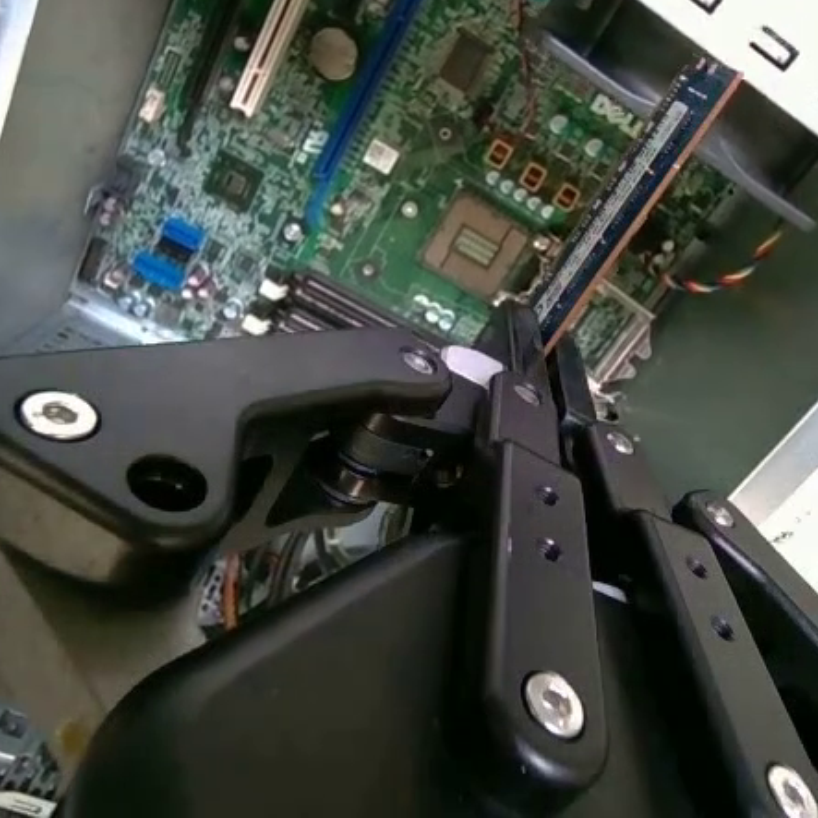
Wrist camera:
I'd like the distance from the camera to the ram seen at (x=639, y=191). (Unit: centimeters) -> 13.4 cm.
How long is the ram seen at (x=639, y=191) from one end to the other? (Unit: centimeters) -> 5.8 cm.
